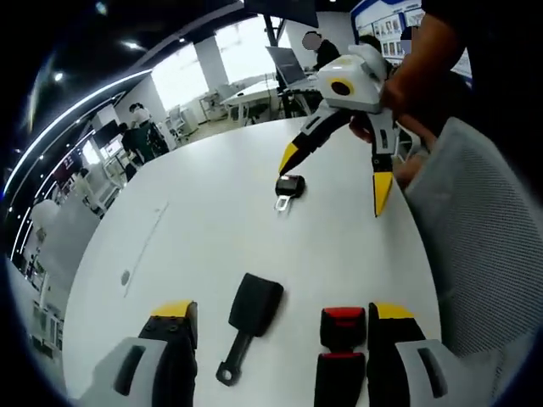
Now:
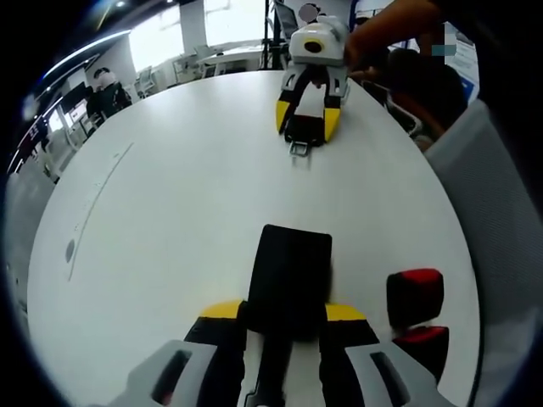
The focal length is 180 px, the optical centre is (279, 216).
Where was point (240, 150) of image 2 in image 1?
[244, 215]
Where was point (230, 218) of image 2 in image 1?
[233, 264]
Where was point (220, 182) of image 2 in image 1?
[229, 240]
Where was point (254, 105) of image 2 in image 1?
[259, 169]
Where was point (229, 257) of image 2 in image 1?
[230, 287]
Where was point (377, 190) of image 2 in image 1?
[337, 241]
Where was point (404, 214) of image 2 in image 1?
[357, 259]
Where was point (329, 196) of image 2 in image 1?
[296, 249]
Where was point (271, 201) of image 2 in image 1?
[258, 254]
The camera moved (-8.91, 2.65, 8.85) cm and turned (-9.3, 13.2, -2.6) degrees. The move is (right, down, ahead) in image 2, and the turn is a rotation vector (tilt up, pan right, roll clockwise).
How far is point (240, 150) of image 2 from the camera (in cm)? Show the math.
Same point in image 1: (244, 215)
Lens distortion: small
Without the rotation = (244, 215) rotated by (9.3, -13.2, 2.6) degrees = (198, 181)
Disparity in x = 198 − 240 = -42 px
Pixels from centre = 198 − 279 = -81 px
Depth = (focal length × move right − pixels from centre × move ahead) / disparity = (180 × (-8.91) − (-81) × 8.85) / (-42) = (-1603.8 − (-716.85)) / (-42) = -886.95 / (-42) = 21.1 cm
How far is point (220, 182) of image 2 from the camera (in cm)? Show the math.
Same point in image 1: (229, 240)
Lens distortion: small
Without the rotation = (229, 240) rotated by (9.3, -13.2, 2.6) degrees = (180, 208)
Disparity in x = 180 − 220 = -40 px
Pixels from centre = 180 − 279 = -99 px
Depth = (focal length × move right − pixels from centre × move ahead) / disparity = (180 × (-8.91) − (-99) × 8.85) / (-40) = (-1603.8 − (-876.15)) / (-40) = -727.65 / (-40) = 18.2 cm
